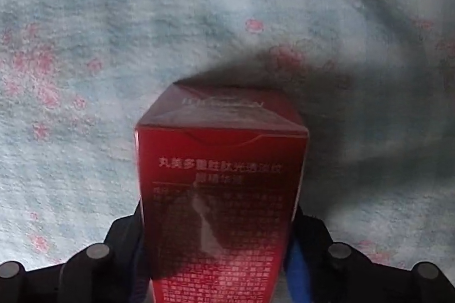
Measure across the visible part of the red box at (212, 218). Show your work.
Actual size ≈ 4.2 cm
Opposite edges: (139, 214), (291, 223)
Apparent size = sqrt((291 - 139)^2 + (223 - 214)^2) = 152 px
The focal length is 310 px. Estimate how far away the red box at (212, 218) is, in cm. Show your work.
Depth = focal length * actual size / apparent size = 310 * 4.2 / 152 = 8.6 cm
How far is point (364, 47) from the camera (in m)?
0.092
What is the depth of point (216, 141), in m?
0.073
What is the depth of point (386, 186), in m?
0.107
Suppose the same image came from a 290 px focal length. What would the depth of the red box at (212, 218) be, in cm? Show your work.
Depth = focal length * actual size / apparent size = 290 * 4.2 / 152 = 8.0 cm
